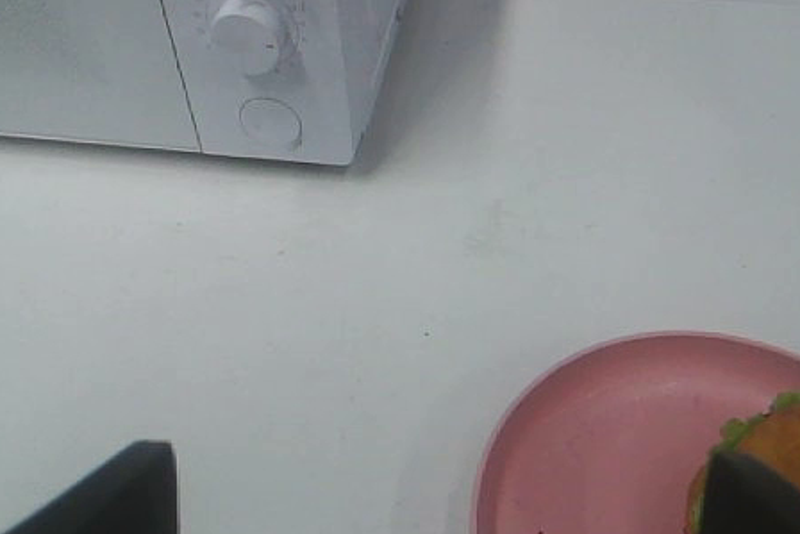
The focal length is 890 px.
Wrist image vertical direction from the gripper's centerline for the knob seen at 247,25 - Up.
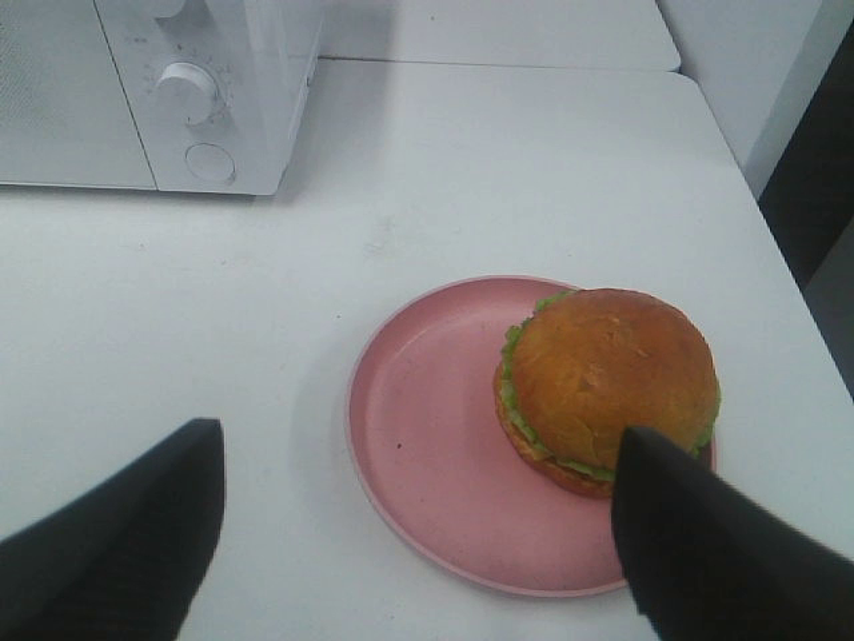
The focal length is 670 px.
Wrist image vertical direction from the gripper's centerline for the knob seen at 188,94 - Up.
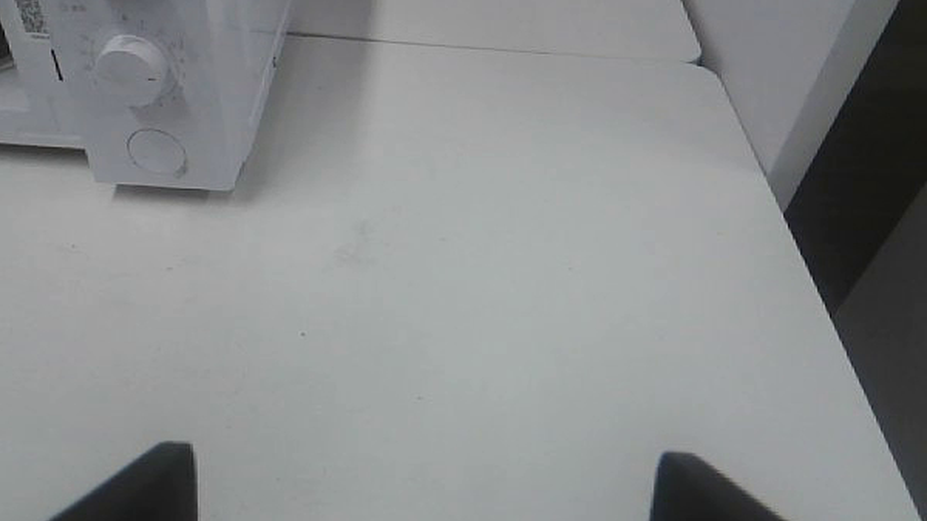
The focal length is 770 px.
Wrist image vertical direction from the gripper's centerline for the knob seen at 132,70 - Up.
